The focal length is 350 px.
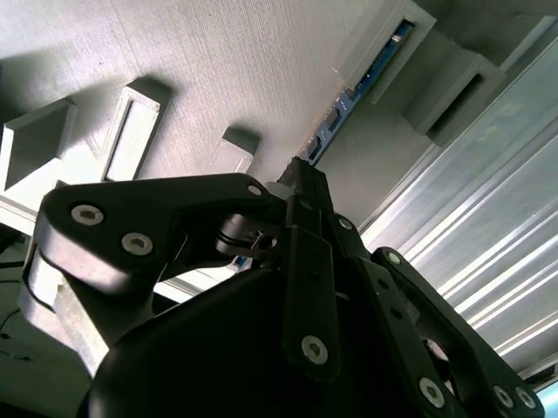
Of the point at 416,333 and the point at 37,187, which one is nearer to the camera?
the point at 416,333

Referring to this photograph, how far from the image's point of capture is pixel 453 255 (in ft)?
0.695

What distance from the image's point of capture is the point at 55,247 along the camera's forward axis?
70 millimetres

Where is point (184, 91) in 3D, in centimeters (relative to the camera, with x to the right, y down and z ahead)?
(-4.3, -5.3, 15.9)

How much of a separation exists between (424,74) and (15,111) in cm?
19.5

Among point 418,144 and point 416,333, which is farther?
point 418,144

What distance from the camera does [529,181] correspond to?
0.603 ft

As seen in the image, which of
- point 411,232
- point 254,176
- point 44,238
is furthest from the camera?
point 411,232

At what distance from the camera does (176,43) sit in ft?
0.486

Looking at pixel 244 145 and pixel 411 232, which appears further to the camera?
pixel 411 232

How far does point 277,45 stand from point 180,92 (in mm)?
49

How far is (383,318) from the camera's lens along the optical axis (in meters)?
0.082

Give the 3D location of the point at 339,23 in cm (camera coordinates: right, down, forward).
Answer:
(2.6, -7.6, 14.3)

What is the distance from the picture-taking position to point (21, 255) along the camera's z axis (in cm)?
109.9

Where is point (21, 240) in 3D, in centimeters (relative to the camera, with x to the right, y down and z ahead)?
(-81.3, 11.0, 108.1)

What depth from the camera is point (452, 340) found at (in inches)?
3.88

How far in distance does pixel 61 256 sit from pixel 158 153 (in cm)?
11.4

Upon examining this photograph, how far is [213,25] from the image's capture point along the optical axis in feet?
0.474

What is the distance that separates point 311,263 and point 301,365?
32mm

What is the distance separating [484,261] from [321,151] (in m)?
0.137

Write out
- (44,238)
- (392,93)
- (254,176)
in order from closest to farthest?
(44,238) < (392,93) < (254,176)

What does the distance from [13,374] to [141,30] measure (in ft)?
6.789

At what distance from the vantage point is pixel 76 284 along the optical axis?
0.071 m
